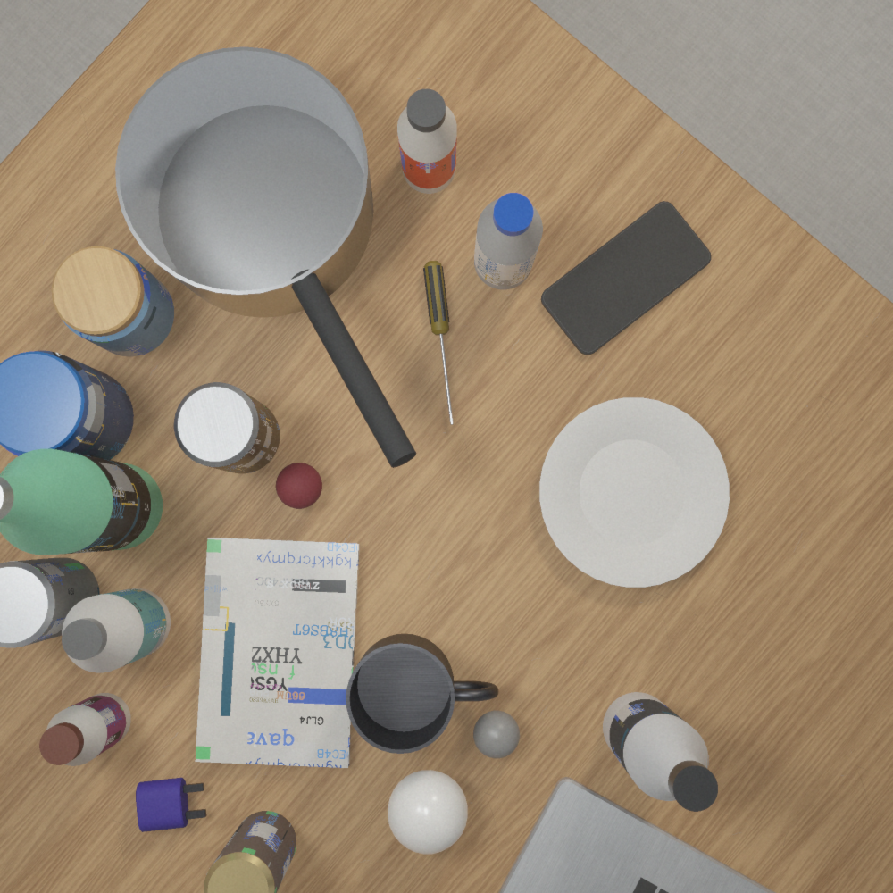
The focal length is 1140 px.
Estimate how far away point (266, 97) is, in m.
1.004
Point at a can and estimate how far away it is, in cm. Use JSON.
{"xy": [40, 597], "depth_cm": 87.3}
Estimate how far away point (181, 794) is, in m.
0.963
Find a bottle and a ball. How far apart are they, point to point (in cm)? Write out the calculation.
Bottle: at (428, 142), depth ≈ 90.2 cm
Ball: at (298, 485), depth ≈ 96.1 cm
Difference across the image ≈ 29.4 cm
Depth difference = 96.1 − 90.2 = 5.9 cm
Straight-line distance = √(difference across the image² + depth difference²) = √(29.4² + 5.9²) = 30.0 cm
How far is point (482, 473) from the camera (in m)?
1.002
